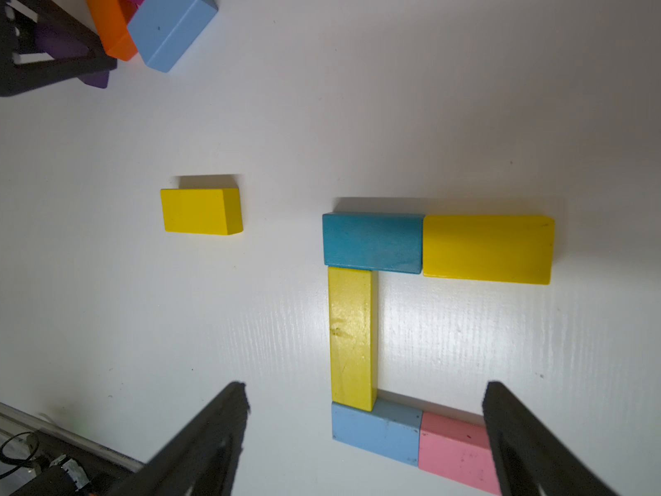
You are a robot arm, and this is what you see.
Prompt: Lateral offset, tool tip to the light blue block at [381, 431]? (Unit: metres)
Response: 0.013 m right.

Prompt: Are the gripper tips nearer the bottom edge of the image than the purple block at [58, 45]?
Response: Yes.

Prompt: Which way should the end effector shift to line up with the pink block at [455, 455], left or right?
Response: Right.

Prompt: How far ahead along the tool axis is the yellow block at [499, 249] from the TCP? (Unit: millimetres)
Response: Around 58 mm.

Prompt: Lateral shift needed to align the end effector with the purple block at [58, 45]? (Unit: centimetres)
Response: 21.3 cm left.

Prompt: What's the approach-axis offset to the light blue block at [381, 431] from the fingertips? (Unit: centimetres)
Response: Around 4.7 cm.

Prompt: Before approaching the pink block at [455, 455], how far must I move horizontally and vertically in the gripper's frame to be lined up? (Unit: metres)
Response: 0.056 m right, 0.089 m down.

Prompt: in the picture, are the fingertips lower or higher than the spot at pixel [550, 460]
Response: Higher.

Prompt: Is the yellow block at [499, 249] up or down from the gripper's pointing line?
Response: Up.

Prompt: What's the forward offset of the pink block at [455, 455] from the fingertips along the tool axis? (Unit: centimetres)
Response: Around 3.3 cm.

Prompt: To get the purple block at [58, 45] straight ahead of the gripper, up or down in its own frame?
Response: Up.

